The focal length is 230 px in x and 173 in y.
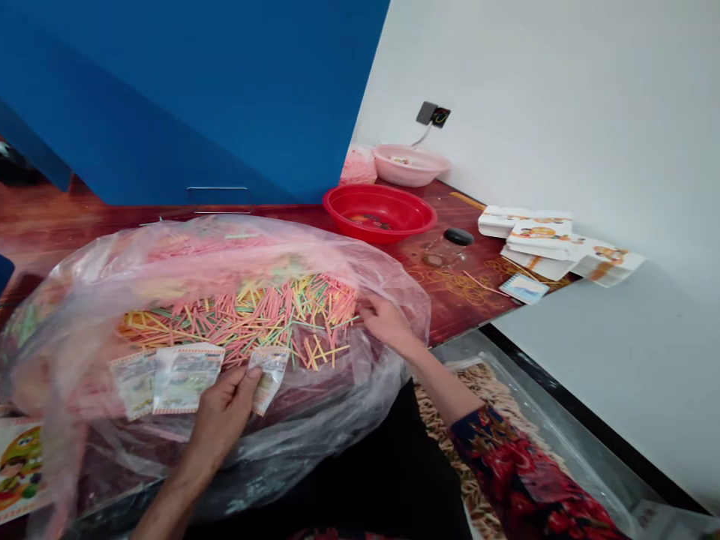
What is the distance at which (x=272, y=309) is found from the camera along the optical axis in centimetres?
41.4

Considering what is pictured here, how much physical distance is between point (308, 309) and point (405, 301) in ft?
0.63

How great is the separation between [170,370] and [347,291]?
1.055ft

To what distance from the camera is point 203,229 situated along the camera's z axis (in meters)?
0.44

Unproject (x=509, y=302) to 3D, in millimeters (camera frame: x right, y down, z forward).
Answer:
(354, 103, 611)

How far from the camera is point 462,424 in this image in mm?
285

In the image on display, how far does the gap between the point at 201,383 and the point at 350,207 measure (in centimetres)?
65.3

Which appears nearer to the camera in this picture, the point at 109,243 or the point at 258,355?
the point at 258,355

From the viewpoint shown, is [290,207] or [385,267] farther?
[290,207]

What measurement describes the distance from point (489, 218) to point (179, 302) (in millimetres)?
885

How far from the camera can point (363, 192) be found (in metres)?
0.70

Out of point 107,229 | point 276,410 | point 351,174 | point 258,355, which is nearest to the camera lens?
point 258,355

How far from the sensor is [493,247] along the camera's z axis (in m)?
0.80

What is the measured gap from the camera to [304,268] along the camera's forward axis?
0.45m

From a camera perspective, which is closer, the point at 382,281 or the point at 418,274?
the point at 382,281

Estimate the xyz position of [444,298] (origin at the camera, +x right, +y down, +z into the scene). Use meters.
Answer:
(0.191, 0.087, 0.565)

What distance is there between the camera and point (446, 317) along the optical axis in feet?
1.71

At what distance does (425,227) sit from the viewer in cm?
62.9

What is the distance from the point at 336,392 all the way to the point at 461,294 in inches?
15.81

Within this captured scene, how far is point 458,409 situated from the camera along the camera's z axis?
0.29 metres

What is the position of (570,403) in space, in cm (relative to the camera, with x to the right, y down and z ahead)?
(92.1, 78.4, 115.2)

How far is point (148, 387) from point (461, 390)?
411mm

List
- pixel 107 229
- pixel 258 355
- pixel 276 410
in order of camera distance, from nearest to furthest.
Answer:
pixel 258 355 → pixel 276 410 → pixel 107 229
